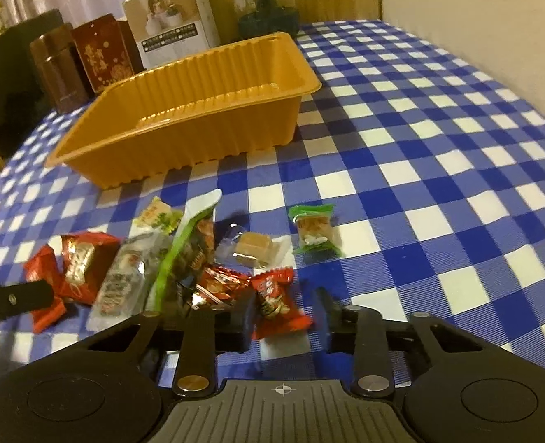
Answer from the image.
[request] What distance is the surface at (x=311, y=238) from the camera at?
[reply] approx. 19.0 cm
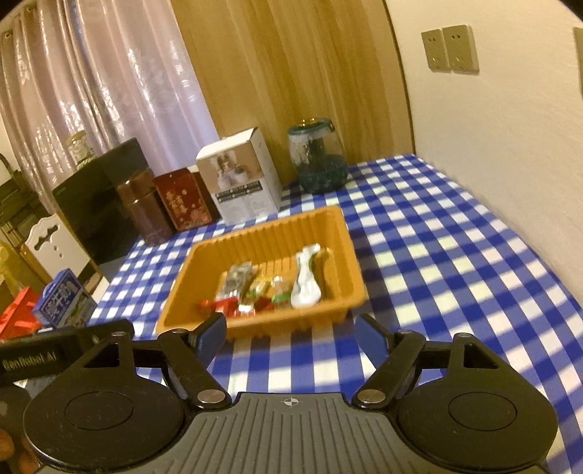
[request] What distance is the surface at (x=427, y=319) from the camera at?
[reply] approx. 29.9 cm
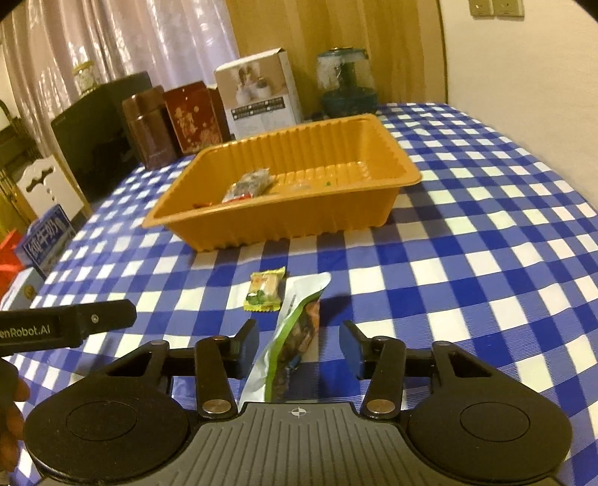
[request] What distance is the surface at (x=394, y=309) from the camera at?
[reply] approx. 20.2 cm
